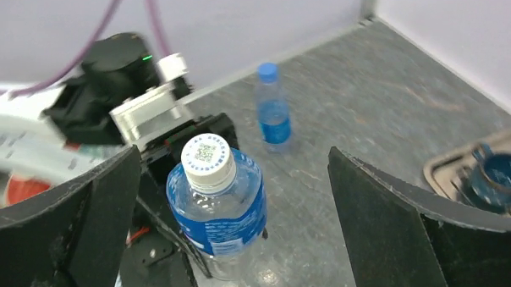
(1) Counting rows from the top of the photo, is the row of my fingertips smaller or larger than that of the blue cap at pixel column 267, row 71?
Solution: Larger.
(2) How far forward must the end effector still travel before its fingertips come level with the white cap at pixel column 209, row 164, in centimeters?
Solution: 2.0 centimeters.
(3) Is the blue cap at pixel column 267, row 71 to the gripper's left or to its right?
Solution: Right.
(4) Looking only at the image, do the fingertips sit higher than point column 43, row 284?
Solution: Yes.
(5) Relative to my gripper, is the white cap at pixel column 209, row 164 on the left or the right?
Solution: Left.
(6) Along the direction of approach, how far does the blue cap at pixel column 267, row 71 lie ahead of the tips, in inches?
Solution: 12.6 inches.
